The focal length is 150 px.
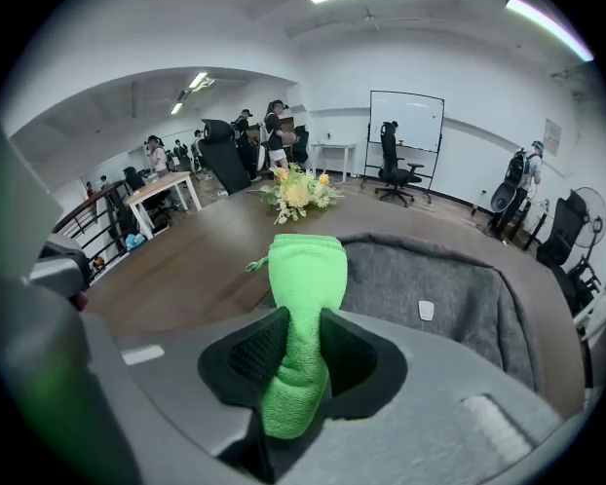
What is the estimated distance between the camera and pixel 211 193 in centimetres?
301.5

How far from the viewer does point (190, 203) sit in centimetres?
271.6

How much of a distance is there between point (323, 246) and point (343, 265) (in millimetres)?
22

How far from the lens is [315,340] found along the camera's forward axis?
0.304 feet

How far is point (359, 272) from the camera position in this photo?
0.17 metres

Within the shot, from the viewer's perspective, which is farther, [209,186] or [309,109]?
[209,186]

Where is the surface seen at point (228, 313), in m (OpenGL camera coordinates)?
(-0.100, -0.096, -0.177)

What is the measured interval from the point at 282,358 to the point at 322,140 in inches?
138.32

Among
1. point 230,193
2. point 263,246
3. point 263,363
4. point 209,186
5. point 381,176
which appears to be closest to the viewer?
point 263,363

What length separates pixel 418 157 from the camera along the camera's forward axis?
1.94m

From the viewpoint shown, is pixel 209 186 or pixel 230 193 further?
pixel 209 186

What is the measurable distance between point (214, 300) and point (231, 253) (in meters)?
0.10

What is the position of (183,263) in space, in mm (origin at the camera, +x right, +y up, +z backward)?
(-243, -44, -253)

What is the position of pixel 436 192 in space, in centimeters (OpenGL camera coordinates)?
(252.7, 93.0, -210.5)

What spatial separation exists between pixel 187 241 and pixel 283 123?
409.4cm

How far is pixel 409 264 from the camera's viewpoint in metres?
0.17

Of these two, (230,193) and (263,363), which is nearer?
(263,363)

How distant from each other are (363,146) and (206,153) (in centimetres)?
291.0

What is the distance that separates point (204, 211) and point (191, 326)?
388mm

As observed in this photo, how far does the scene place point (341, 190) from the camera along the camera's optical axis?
8.150ft

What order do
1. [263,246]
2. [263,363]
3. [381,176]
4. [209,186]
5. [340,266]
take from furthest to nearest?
[209,186] > [381,176] > [263,246] > [340,266] > [263,363]

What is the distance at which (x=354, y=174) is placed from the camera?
296.4cm

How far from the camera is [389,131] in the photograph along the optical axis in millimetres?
1418
